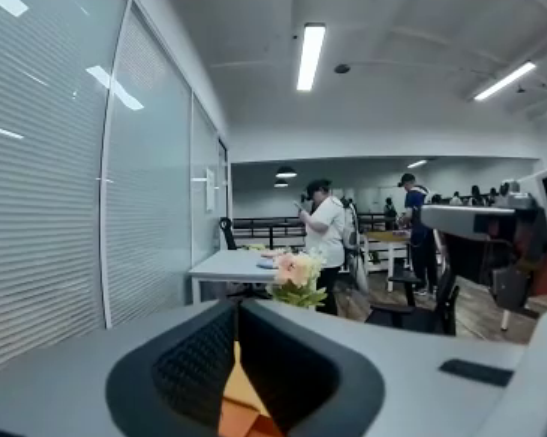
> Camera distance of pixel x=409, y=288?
5.5 ft
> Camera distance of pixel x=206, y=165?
7.7 ft
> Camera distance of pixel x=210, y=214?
8.3 ft
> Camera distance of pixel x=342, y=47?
9.9 ft
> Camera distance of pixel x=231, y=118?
12.7 ft
